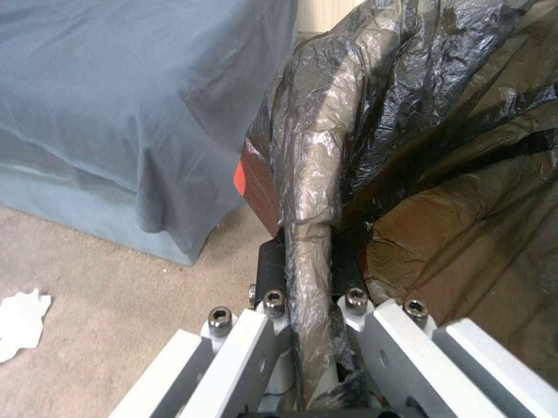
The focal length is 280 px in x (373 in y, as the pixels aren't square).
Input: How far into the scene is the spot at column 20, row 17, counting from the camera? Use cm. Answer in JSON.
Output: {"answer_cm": 52.3}
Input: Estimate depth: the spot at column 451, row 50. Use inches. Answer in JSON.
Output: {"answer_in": 5.0}
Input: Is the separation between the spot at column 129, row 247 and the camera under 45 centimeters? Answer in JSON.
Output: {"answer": false}
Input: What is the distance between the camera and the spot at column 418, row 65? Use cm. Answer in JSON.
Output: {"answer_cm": 13.0}
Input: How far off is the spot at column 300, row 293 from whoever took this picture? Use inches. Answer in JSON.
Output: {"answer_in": 4.0}
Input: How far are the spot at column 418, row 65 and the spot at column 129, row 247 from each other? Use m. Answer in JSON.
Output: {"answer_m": 0.622}
